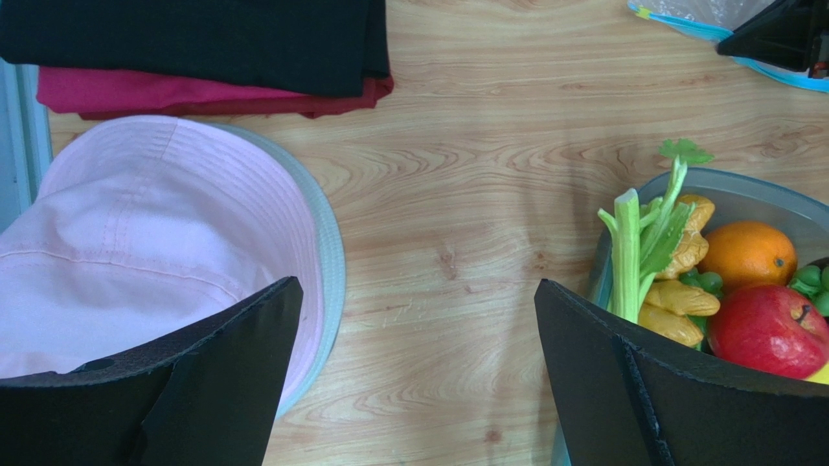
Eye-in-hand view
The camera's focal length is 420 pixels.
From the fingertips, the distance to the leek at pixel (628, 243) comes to 224 mm.
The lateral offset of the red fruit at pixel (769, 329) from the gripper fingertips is 263 mm to the right.
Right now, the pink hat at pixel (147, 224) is 163 mm from the gripper tips.
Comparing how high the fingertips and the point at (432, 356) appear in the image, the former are higher.
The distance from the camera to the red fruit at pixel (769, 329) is 313 mm.
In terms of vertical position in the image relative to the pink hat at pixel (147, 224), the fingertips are further down.
